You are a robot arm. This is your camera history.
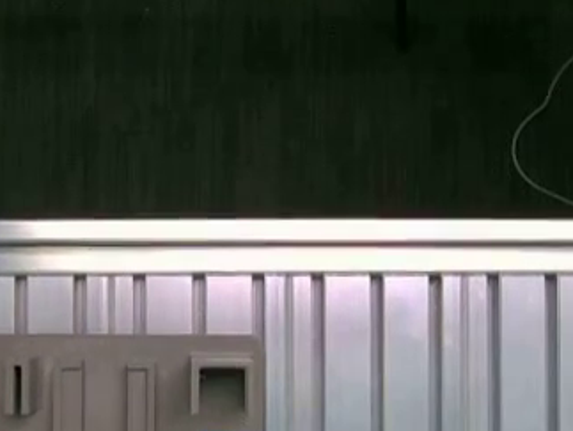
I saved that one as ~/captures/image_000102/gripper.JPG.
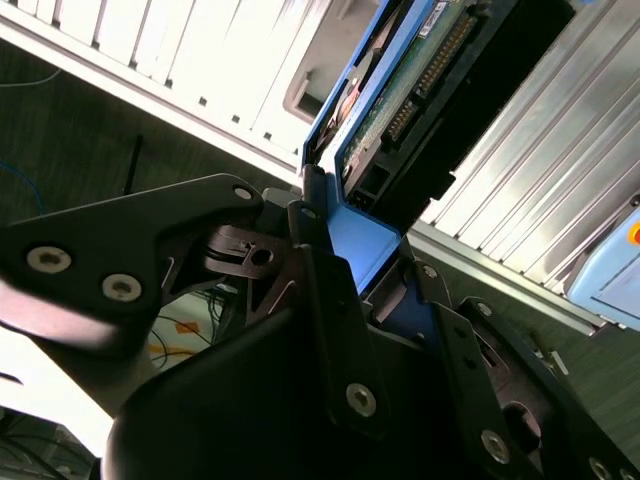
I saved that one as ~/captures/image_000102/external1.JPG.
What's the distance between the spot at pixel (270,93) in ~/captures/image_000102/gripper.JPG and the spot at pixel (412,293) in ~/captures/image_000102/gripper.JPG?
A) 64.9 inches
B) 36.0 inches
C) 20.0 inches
B
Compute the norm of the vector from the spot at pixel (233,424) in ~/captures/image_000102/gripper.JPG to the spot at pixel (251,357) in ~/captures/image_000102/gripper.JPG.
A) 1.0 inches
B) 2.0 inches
B
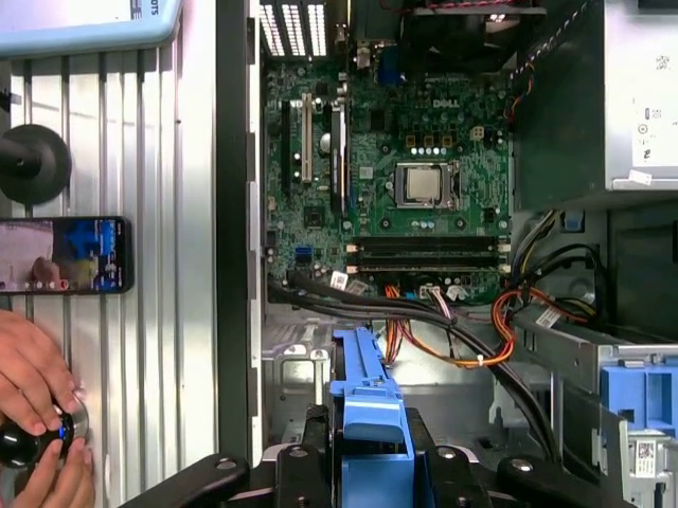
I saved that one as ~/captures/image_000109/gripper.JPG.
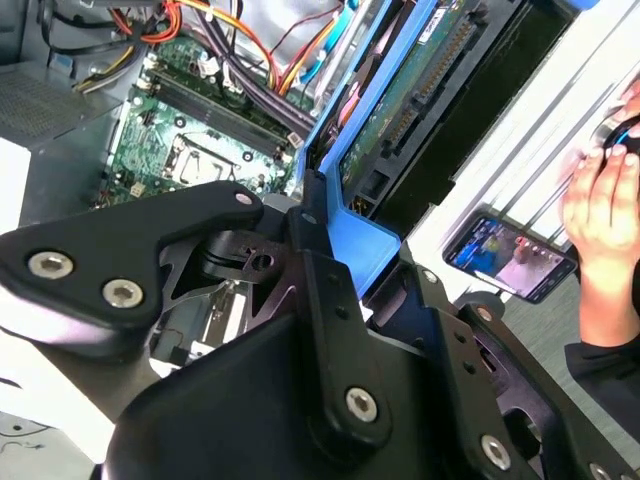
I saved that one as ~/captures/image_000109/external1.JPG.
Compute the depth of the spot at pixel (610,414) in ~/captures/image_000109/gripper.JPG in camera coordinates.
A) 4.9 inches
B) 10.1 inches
B
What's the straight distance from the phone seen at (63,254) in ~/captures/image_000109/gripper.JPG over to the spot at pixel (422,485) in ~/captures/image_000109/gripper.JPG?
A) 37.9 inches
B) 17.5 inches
B
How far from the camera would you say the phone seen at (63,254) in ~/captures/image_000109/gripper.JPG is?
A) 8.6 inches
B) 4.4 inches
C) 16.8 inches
C
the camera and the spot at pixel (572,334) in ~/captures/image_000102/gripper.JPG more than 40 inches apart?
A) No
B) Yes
A
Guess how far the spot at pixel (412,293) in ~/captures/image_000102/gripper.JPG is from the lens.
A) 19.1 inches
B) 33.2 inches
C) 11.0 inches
A
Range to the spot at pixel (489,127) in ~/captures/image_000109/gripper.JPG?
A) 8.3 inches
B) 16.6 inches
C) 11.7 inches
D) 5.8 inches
B
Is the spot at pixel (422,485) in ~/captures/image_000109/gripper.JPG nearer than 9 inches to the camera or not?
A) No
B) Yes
B
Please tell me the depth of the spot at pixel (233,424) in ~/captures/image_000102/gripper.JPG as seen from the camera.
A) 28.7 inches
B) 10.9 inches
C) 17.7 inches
C
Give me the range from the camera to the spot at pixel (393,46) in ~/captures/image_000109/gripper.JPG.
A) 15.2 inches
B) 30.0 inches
A
